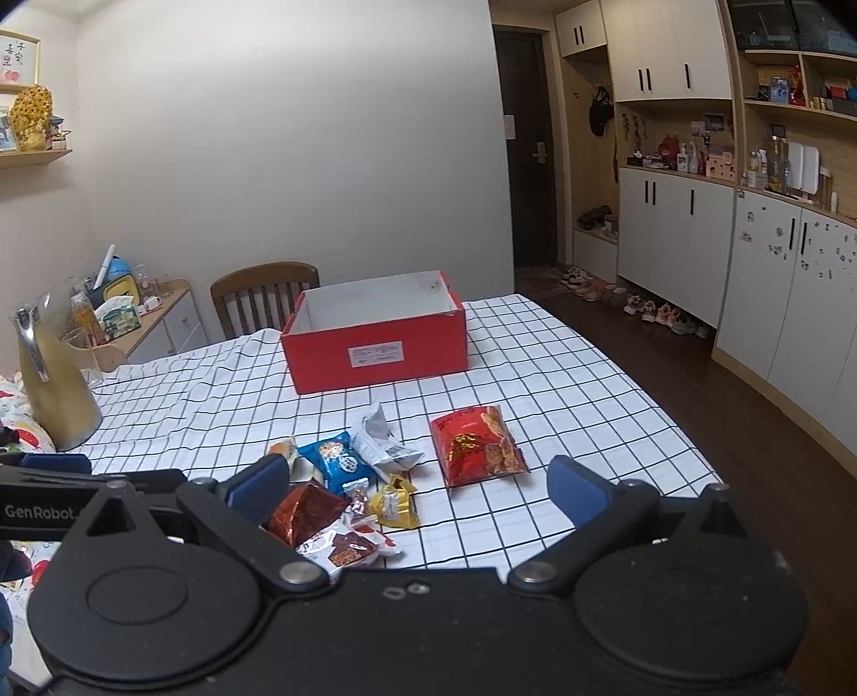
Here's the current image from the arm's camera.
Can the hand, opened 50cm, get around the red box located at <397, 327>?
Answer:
Yes
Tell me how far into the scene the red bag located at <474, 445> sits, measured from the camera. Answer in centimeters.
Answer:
41.8
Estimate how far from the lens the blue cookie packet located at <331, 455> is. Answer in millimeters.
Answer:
436
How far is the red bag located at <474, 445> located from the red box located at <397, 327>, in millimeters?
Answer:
232
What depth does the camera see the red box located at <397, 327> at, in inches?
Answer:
22.7
